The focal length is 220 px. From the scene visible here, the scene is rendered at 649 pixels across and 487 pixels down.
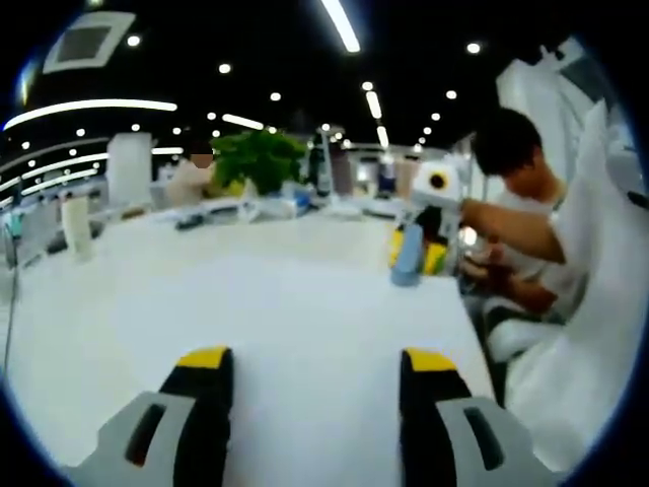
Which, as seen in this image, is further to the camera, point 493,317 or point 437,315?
point 493,317

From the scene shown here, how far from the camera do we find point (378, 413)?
0.277 ft

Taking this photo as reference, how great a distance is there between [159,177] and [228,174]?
18.485ft

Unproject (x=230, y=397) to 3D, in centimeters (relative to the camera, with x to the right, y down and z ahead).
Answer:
(-4.9, 7.6, 8.8)

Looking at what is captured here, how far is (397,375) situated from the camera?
0.354ft

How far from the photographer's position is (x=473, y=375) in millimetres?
96

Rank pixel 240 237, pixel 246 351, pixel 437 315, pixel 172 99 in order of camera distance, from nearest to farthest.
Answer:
pixel 246 351, pixel 437 315, pixel 240 237, pixel 172 99

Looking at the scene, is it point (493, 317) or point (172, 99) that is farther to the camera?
point (172, 99)

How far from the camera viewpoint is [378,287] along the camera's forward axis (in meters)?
0.215

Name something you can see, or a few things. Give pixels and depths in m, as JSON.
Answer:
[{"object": "long white tabletop", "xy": [304, 304], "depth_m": 0.184}, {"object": "leafy green potted plant", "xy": [259, 157], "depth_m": 0.506}]

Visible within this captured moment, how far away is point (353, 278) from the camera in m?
0.236

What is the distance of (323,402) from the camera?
93 mm

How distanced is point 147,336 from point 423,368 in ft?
0.621

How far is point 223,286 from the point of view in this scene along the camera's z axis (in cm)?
20.8

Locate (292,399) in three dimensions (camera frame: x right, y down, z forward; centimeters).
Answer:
(-1.6, 7.7, 9.4)

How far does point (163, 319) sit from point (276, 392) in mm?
123

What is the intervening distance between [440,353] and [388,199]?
42.54 inches

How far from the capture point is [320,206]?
0.691 meters
